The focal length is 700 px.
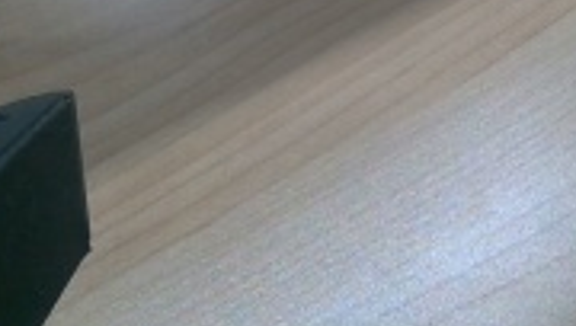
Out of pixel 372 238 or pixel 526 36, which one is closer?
pixel 372 238

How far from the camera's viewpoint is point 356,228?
0.156 metres

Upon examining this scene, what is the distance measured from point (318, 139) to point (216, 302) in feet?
0.153

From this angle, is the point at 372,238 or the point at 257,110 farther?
the point at 257,110

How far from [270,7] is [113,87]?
0.050 meters

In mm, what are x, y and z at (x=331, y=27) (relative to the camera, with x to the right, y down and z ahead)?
(12, -38, 193)

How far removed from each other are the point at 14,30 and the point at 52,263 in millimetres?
133

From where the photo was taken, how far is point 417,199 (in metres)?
0.159

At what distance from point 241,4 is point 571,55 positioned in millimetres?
94

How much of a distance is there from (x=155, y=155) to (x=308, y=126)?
3.8 cm

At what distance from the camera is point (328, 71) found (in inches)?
7.22

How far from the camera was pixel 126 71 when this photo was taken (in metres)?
0.190

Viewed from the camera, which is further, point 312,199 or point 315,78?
point 315,78

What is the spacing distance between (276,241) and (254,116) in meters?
0.036

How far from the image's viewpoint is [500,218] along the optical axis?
0.154 meters

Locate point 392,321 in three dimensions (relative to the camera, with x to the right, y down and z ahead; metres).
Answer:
(0.021, 0.032, 0.143)

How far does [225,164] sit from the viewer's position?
169mm

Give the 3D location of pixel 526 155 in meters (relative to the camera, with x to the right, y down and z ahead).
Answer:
(0.057, -0.002, 0.163)

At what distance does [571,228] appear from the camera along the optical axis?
0.494 feet

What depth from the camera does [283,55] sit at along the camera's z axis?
188 mm

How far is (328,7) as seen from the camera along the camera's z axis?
0.197 metres
